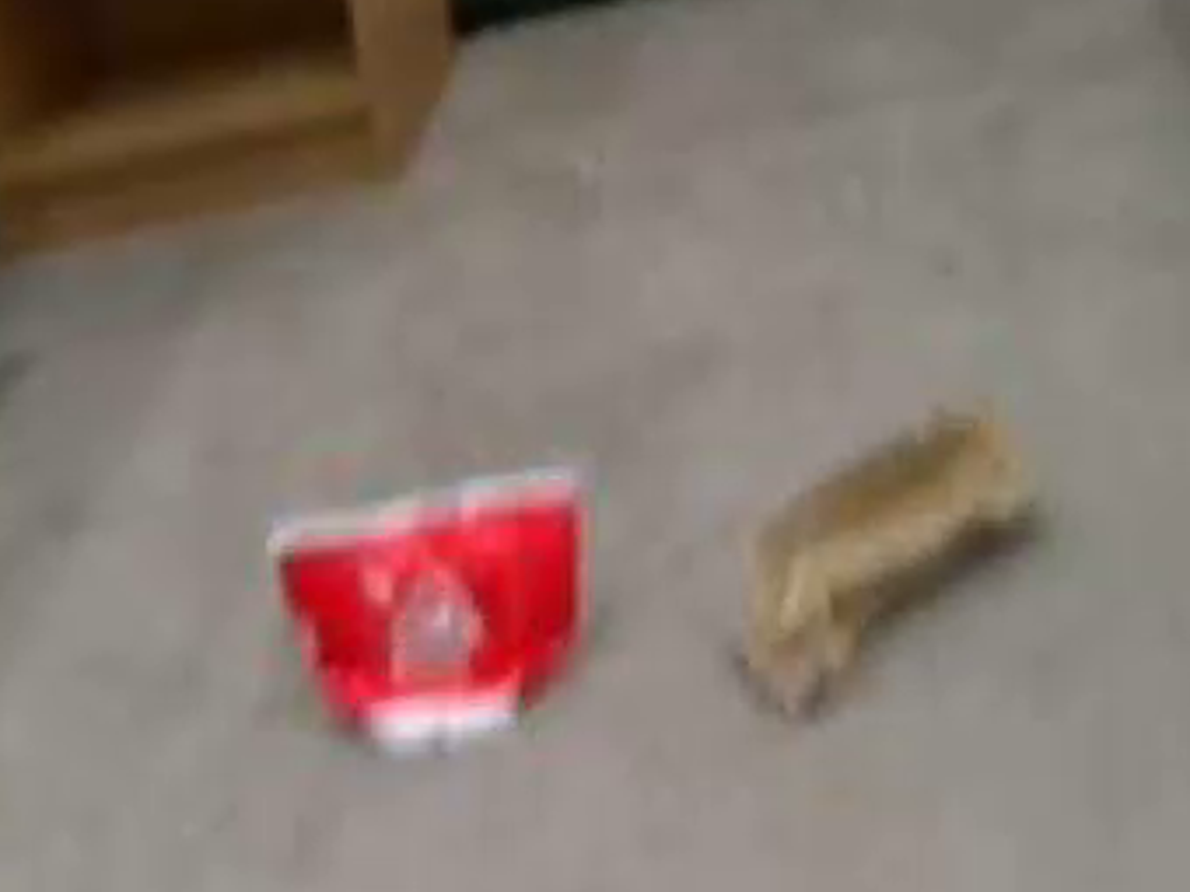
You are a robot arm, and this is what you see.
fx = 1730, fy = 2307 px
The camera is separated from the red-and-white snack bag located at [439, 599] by 91.8 centimeters.
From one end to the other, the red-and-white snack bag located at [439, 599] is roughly 14.4 centimeters.
